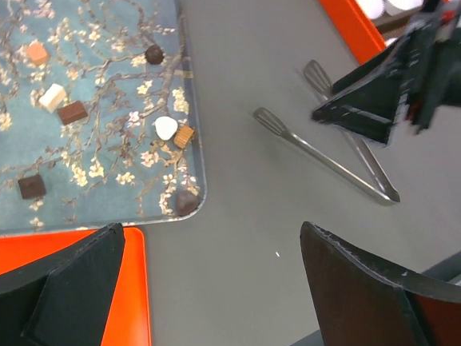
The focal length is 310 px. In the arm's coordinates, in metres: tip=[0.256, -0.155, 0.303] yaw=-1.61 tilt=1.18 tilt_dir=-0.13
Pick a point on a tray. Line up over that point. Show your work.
Tray: at (105, 165)
Spot straight below the gripper: (169, 267)
Gap right in the picture ~ -0.094 m
Gap up in the picture ~ 0.134 m
Picture right, in the arm's axes = (cos(yaw), sin(yaw)) = (cos(-1.61), sin(-1.61)) = (-0.039, -0.999)
Picture up, in the arm's axes = (-sin(yaw), cos(yaw)) = (0.999, -0.039)
Move = gap right * picture right + gap up * picture up = -0.094 * (-0.039, -0.999) + 0.134 * (0.999, -0.039) = (0.138, 0.089) m
New position = tip + move = (0.256, -0.155) + (0.138, 0.089) = (0.394, -0.066) m
Length of the move = sqrt(0.138**2 + 0.089**2) = 0.164 m
Lined up before moving (within 0.02 m)? 0.164 >= 0.02, so no
